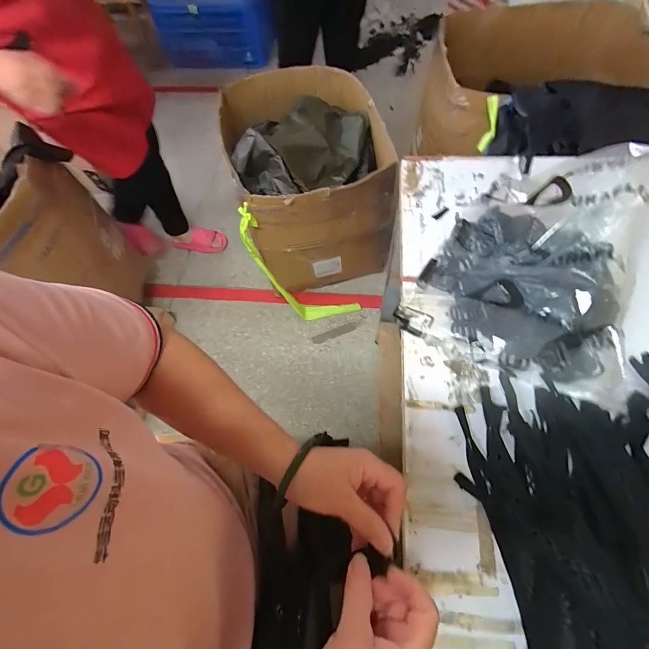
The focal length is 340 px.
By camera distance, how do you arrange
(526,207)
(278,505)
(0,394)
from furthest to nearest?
(526,207) > (278,505) > (0,394)

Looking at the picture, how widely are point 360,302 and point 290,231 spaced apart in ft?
1.41

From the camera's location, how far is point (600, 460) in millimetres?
383

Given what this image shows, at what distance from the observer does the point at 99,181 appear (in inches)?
60.79

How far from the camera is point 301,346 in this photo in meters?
1.27

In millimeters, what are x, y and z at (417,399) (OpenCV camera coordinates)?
(119, 96, 439)

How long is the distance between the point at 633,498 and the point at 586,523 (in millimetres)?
60

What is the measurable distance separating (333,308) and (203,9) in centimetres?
188.8

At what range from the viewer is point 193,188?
1.67 metres

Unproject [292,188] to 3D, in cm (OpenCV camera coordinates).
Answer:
(-8.8, -38.0, 95.8)

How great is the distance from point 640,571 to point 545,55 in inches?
60.28

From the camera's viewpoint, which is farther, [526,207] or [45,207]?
[45,207]

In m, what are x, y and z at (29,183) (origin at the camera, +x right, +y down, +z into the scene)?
(-0.668, -0.319, 0.776)

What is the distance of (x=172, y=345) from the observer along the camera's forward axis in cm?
34.5

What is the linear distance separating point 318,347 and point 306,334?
0.224 feet

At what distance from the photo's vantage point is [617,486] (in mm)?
367

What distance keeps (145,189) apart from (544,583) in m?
1.82

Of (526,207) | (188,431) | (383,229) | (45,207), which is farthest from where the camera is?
(383,229)

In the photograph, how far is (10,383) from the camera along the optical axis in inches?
7.01

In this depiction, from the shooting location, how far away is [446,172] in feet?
1.99

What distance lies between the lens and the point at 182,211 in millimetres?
1668

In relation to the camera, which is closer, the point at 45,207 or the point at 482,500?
the point at 482,500

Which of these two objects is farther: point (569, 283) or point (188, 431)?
point (569, 283)
